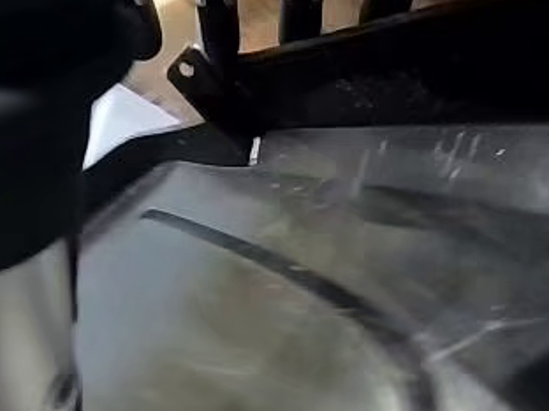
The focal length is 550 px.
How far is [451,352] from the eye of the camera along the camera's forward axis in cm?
13.1

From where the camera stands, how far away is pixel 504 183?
135mm

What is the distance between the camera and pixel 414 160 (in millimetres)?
152

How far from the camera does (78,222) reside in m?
0.069

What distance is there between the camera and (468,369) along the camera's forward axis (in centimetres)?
12.7

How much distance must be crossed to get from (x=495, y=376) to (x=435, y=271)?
0.028 metres

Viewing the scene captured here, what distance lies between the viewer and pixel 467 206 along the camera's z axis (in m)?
0.140

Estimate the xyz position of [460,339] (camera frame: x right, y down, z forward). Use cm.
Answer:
(4.2, 3.0, 13.1)

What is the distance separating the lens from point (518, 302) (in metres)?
0.125

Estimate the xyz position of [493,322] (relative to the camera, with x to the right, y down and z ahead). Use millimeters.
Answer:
(49, 26, 127)

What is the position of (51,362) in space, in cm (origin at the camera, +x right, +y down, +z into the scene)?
(-2.9, 2.1, 7.7)

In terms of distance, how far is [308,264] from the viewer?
0.166 metres

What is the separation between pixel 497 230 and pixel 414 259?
0.073 ft

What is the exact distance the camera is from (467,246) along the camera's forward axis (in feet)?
0.449
